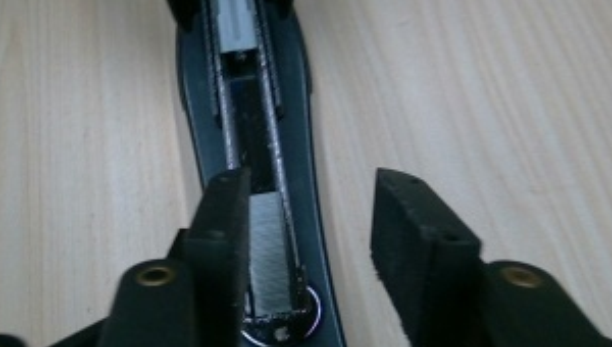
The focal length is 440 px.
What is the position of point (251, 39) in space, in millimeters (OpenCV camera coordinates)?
(-18, -45, 148)

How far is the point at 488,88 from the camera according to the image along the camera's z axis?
7.49 inches

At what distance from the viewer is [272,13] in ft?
0.609

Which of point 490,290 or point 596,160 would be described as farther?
point 596,160

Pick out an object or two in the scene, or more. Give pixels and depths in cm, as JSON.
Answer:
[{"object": "staple channel", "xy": [256, 137], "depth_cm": 15.6}]

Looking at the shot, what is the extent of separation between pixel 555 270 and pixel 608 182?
0.140 ft

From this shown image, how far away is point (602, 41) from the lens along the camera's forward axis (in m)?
0.199

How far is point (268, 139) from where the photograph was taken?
156mm

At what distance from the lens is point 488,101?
0.188 meters

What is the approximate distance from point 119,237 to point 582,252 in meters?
0.173

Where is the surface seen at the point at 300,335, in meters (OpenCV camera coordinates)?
(-0.002, 0.052, 0.142)

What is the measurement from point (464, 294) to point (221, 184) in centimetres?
5.1

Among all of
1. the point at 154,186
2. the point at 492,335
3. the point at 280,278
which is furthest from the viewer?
the point at 154,186

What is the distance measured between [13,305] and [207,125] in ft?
0.323

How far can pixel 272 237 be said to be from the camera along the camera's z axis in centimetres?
14.8

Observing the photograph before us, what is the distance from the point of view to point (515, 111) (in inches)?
7.37

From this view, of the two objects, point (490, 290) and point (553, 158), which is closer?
point (490, 290)

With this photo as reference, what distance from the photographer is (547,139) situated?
7.23 inches
